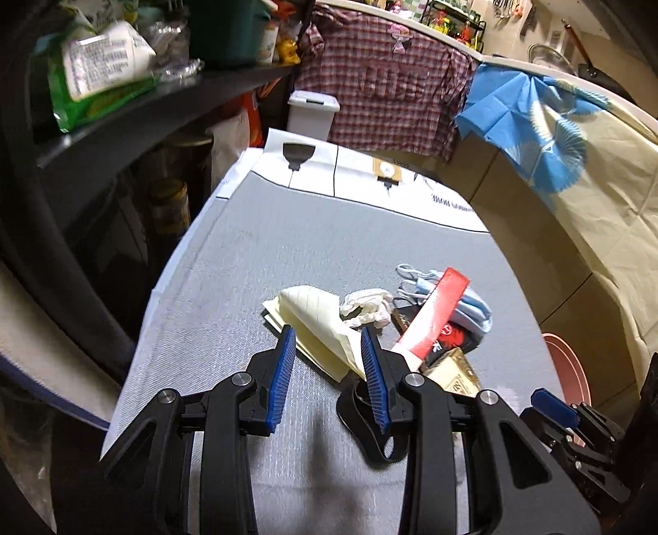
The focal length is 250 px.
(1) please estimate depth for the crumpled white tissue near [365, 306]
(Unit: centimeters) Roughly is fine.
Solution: Approx. 21 cm.
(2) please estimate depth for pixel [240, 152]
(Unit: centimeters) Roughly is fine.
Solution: Approx. 54 cm.
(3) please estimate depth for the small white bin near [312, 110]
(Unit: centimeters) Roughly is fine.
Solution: Approx. 79 cm.
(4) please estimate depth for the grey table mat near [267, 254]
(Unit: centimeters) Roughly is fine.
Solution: Approx. 25 cm.
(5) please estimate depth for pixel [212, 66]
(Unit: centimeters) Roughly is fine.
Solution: Approx. 29 cm.
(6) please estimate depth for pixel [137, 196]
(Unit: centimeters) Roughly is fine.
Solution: Approx. 31 cm.
